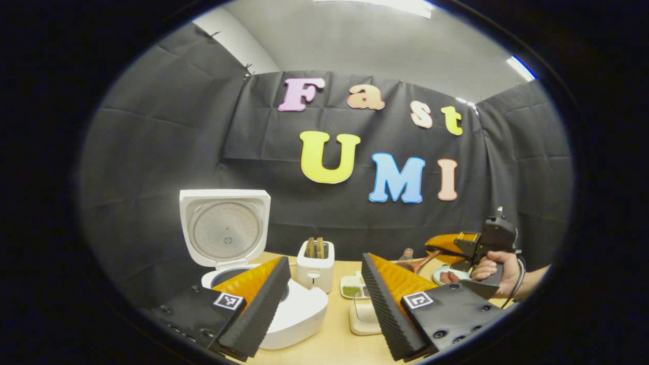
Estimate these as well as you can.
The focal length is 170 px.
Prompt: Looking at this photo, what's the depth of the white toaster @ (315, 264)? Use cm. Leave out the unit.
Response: 53

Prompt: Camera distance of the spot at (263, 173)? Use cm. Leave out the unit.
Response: 95

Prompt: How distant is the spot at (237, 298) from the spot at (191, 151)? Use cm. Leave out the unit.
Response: 98

